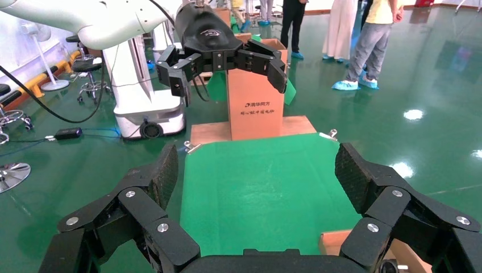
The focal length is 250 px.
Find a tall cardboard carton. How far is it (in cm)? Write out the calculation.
Pixel: (256, 102)
Edges: (228, 105), (283, 101)
Span in the image = √((283 - 228)² + (105 - 101)²) = 55 px
True span ≈ 40.3 cm
Distance = focal length · true span / span in the image = 250 · 40.3 / 55 = 183.2 cm
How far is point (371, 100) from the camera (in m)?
2.553
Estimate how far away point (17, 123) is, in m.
2.485
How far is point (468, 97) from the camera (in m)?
2.559
